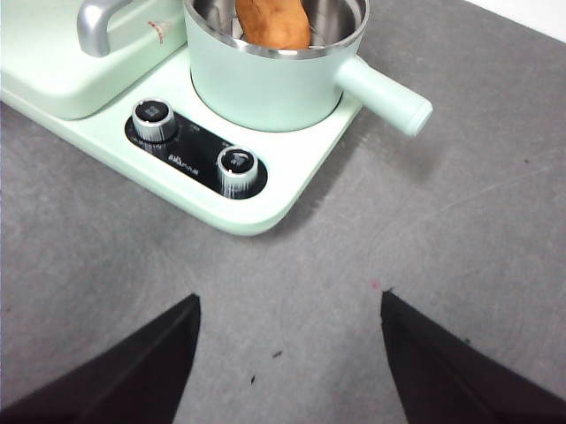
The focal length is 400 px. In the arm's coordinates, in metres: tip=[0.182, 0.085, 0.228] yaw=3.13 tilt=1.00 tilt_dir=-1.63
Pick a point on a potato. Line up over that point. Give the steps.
Potato: pixel (276, 24)
Spot straight below the gripper: (264, 420)
Error right in the picture ~ -0.008 m, after correcting for the viewing angle (in raw pixels, the point is right of the landing spot)
Error up in the picture ~ 0.271 m
Picture right, in the arm's axes = (cos(yaw), sin(yaw)) = (cos(3.13), sin(3.13)) = (-1.000, 0.012)
Picture up, in the arm's axes = (-sin(yaw), cos(yaw)) = (-0.012, -1.000)
Move = error right * picture right + error up * picture up = -0.008 * (-1.000, 0.012) + 0.271 * (-0.012, -1.000) = (0.005, -0.271) m
Target = tip + move = (0.182, 0.085) + (0.005, -0.271) = (0.187, -0.186) m
Distance to move = sqrt(0.005**2 + (-0.271)**2) = 0.271 m
Lined up before the move (within 0.02 m)? 0.271 >= 0.02, so no
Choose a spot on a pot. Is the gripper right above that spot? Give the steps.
Pot: pixel (263, 88)
Spot straight below the gripper: (264, 420)
Error right in the picture ~ -0.015 m
Error up in the picture ~ 0.224 m
Picture right, in the arm's axes = (cos(yaw), sin(yaw)) = (cos(3.13), sin(3.13)) = (-1.000, 0.012)
Picture up, in the arm's axes = (-sin(yaw), cos(yaw)) = (-0.012, -1.000)
Move = error right * picture right + error up * picture up = -0.015 * (-1.000, 0.012) + 0.224 * (-0.012, -1.000) = (0.012, -0.224) m
Target = tip + move = (0.182, 0.085) + (0.012, -0.224) = (0.194, -0.139) m
Distance to move = sqrt(0.012**2 + (-0.224)**2) = 0.224 m
Lined up (within 0.02 m)? 0.224 >= 0.02, so no
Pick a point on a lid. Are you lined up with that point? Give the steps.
Lid: pixel (48, 71)
Spot straight below the gripper: (264, 420)
Error right in the picture ~ -0.192 m
Error up in the picture ~ 0.236 m
Picture right, in the arm's axes = (cos(yaw), sin(yaw)) = (cos(3.13), sin(3.13)) = (-1.000, 0.012)
Picture up, in the arm's axes = (-sin(yaw), cos(yaw)) = (-0.012, -1.000)
Move = error right * picture right + error up * picture up = -0.192 * (-1.000, 0.012) + 0.236 * (-0.012, -1.000) = (0.189, -0.238) m
Target = tip + move = (0.182, 0.085) + (0.189, -0.238) = (0.371, -0.153) m
Distance to move = sqrt(0.189**2 + (-0.238)**2) = 0.304 m
Lined up (within 0.02 m)? 0.304 >= 0.02, so no
